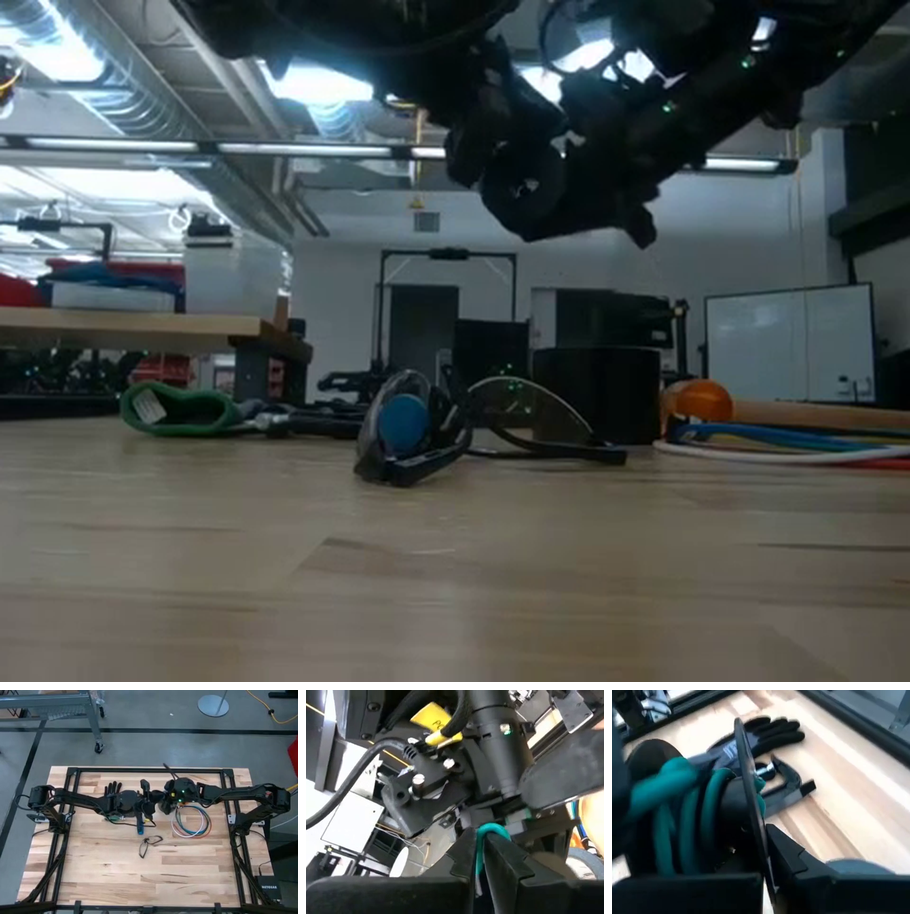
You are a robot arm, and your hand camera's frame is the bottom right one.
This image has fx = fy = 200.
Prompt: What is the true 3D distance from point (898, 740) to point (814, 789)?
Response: About 14.8 centimeters.

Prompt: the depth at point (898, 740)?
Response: It's 31.5 centimeters away.

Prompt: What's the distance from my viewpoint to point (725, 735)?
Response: I'd say 39.9 centimeters.

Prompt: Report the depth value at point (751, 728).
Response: Approximately 38.5 centimeters.

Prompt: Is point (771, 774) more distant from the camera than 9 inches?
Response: Yes.

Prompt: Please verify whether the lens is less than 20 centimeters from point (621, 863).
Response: No.

